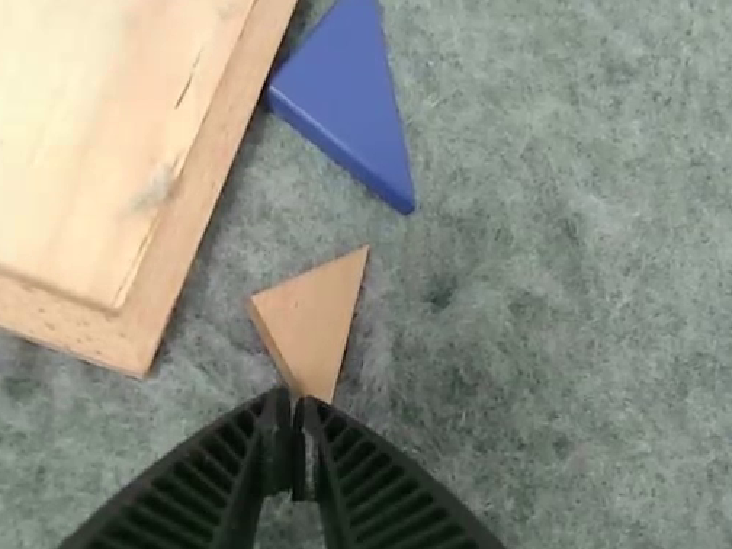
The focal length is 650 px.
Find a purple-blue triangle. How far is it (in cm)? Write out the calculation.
Position in the image: (350, 98)
Edge pixels: (274, 113), (394, 89)
Span in the image = √((394 - 274)² + (113 - 89)²) = 122 px
Physical span ≈ 3.3 cm
Depth = focal length · physical span / span in the image = 650 · 3.3 / 122 = 17.6 cm
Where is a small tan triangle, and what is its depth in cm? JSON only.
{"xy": [311, 315], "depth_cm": 15.5}
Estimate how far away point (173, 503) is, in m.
0.096
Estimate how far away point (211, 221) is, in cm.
15.9
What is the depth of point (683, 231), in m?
0.208
